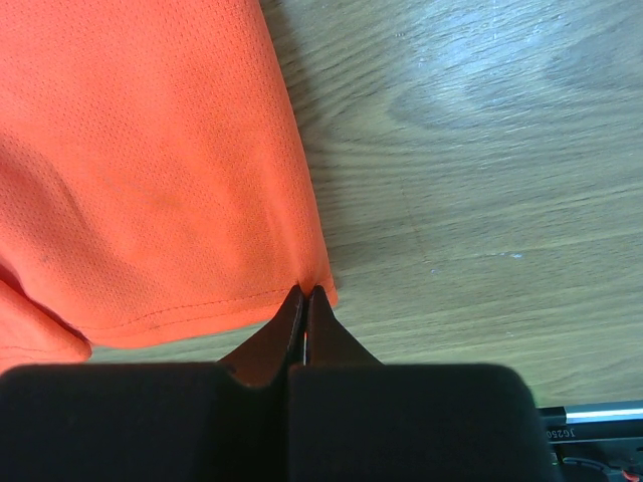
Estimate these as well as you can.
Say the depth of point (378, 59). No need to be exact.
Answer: 10 centimeters
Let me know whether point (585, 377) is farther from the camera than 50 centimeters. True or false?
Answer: false
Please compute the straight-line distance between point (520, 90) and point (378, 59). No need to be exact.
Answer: 4 centimeters
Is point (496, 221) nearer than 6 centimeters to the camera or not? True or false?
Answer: false
